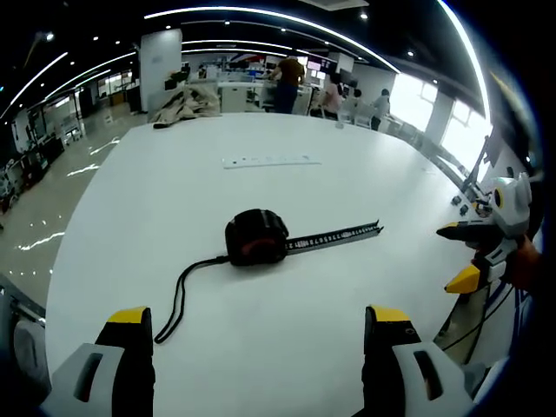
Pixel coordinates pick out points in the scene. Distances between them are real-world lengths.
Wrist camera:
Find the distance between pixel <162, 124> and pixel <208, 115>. approximately 0.247 m
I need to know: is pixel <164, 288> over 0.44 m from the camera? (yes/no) no
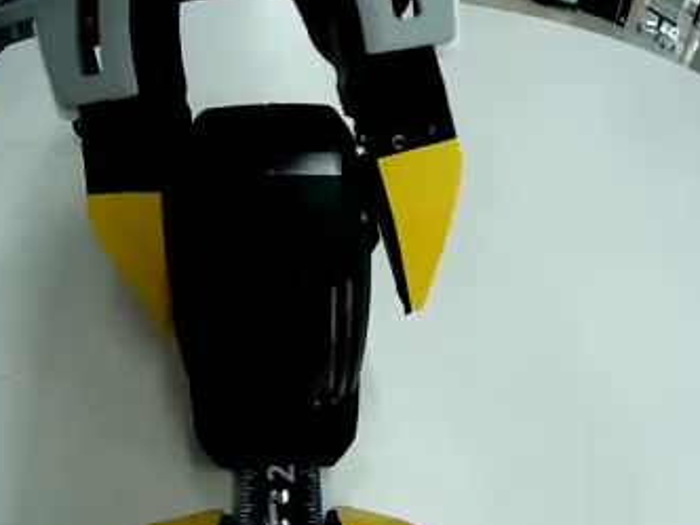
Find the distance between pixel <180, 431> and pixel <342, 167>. approximately 0.100 m
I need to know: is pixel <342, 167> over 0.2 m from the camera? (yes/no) no
